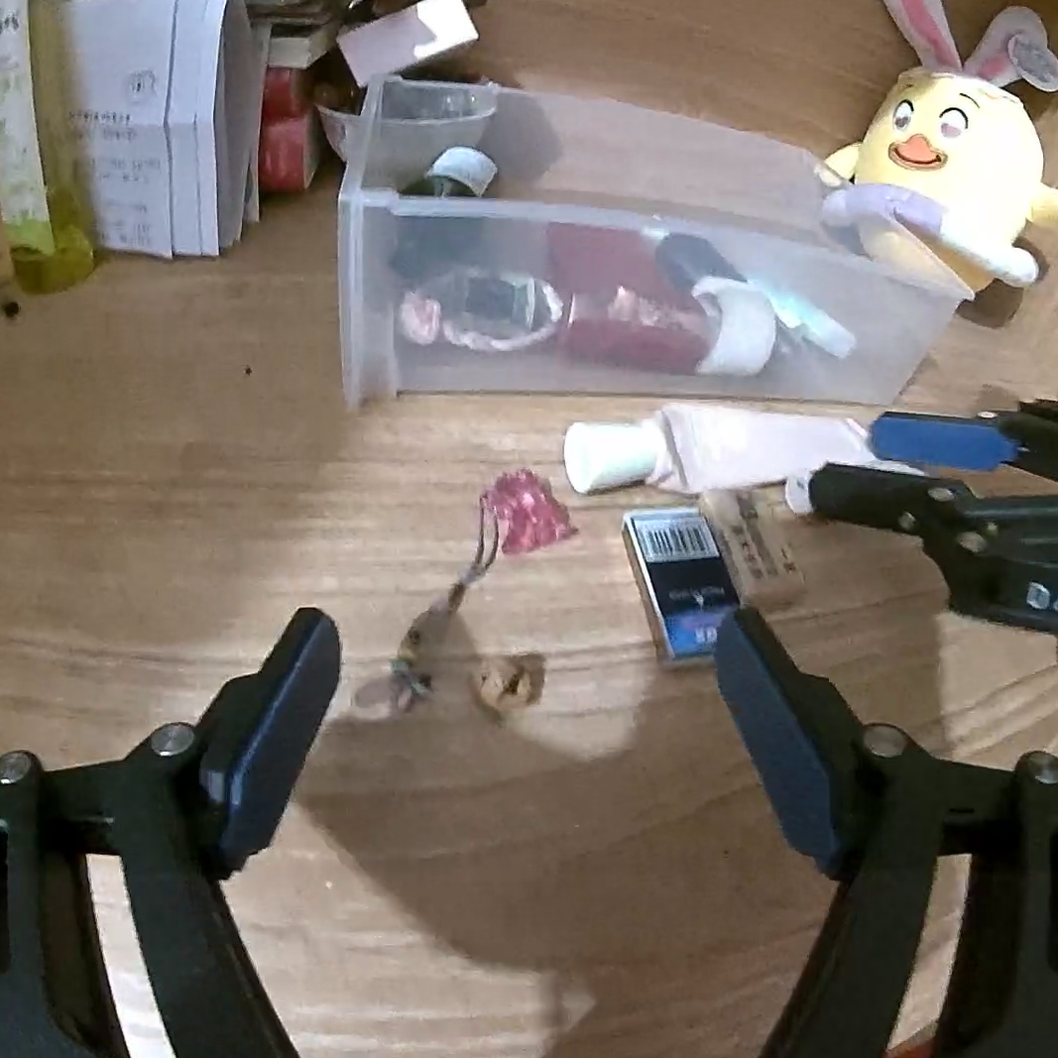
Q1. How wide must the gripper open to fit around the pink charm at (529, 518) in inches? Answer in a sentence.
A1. A gripper closing on the pink charm at (529, 518) needs an opening of about 0.8in.

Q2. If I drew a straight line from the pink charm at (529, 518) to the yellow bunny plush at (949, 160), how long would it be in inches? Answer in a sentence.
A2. The Euclidean distance from the pink charm at (529, 518) to the yellow bunny plush at (949, 160) measures 14.7in.

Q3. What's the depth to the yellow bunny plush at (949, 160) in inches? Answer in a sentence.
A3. The yellow bunny plush at (949, 160) has a depth from the camera of 11.7in.

